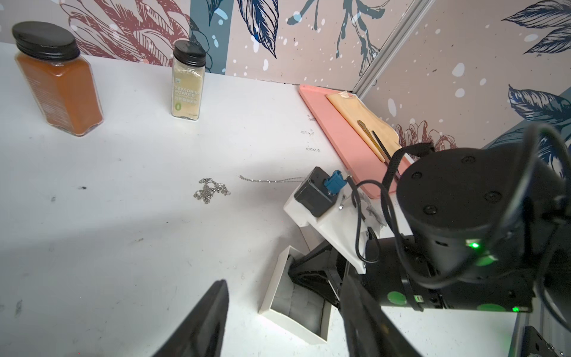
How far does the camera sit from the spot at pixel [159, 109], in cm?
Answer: 33.8 centimetres
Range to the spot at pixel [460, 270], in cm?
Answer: 11.8 centimetres
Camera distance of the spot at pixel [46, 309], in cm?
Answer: 16.6 centimetres
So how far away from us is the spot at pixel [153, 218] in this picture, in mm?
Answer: 239 millimetres
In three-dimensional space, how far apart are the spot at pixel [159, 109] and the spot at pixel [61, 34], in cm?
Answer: 14.0 centimetres
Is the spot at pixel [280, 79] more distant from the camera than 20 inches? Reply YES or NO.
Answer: YES
